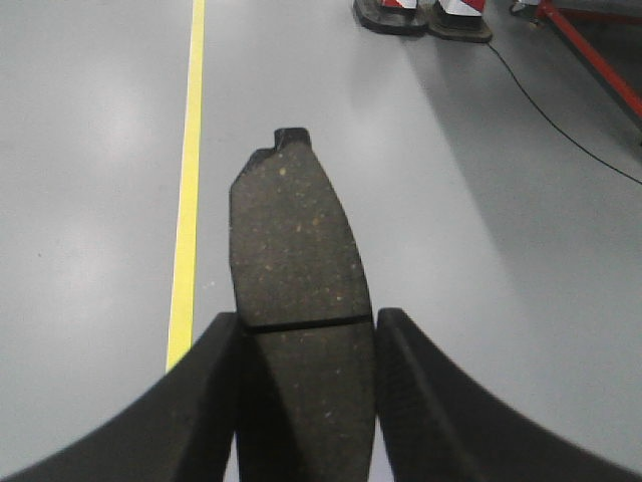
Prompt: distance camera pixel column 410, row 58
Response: Roughly 2.38m.

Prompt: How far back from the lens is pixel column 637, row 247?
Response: Roughly 1.72m.

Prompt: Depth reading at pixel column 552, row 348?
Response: Roughly 1.37m.

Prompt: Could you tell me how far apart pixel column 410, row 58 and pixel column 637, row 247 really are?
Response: Roughly 1.27m.

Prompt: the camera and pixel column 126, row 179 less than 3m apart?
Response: Yes.

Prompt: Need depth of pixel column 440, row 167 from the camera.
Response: Roughly 1.84m.

